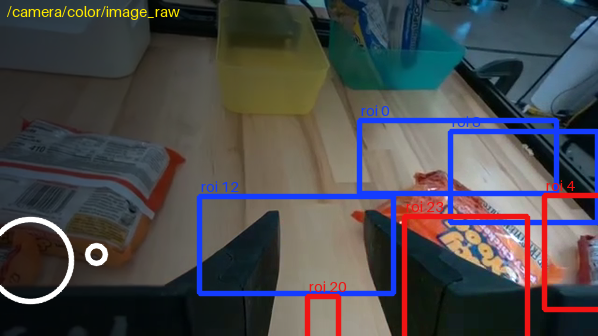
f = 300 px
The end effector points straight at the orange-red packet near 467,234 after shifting 129 millimetres to the right and 81 millimetres down.
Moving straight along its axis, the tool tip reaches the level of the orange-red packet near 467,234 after 116 millimetres.
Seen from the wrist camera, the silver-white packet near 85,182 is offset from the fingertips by 172 millimetres to the left.
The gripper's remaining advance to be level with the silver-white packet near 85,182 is 115 millimetres.
